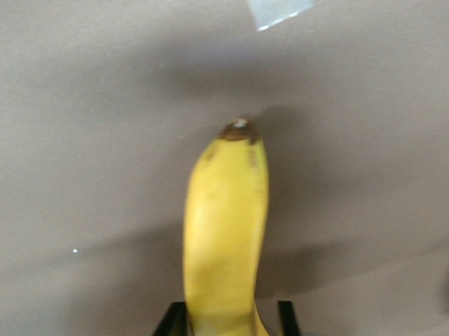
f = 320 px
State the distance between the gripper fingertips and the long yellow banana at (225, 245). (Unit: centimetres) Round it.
6
